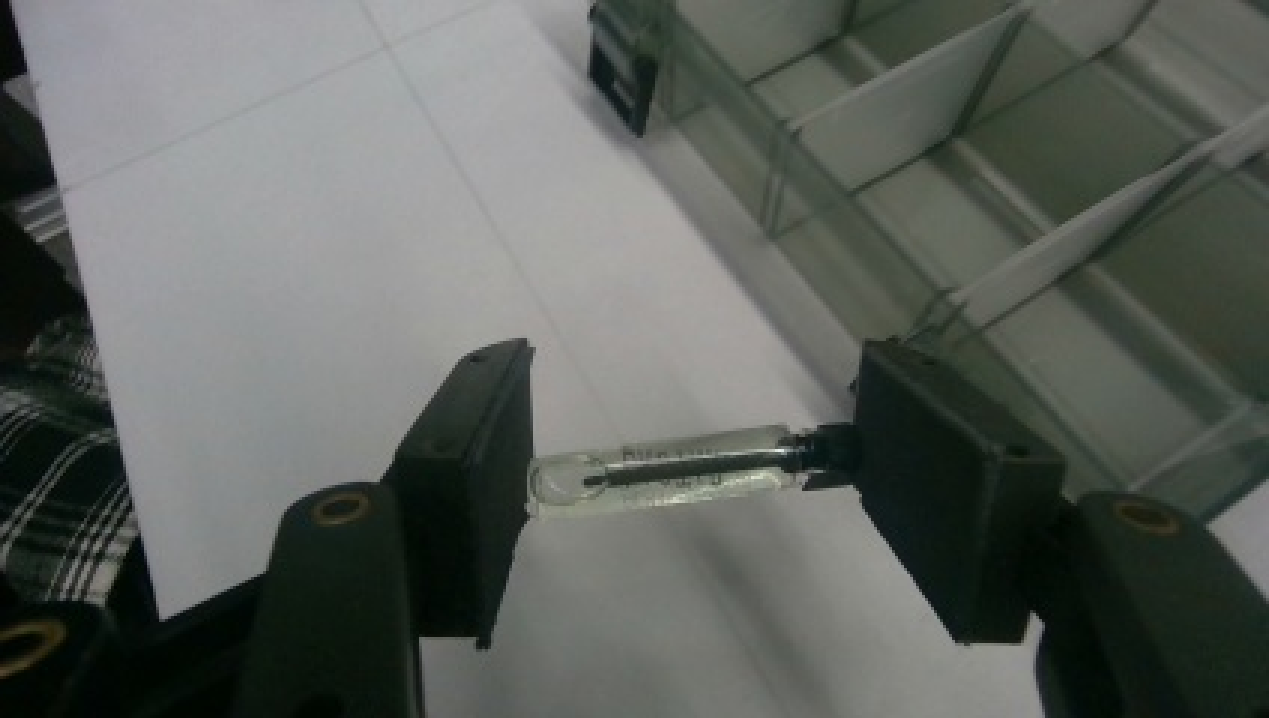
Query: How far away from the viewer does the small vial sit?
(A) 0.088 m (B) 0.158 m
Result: (A)
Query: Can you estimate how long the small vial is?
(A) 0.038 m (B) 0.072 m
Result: (A)
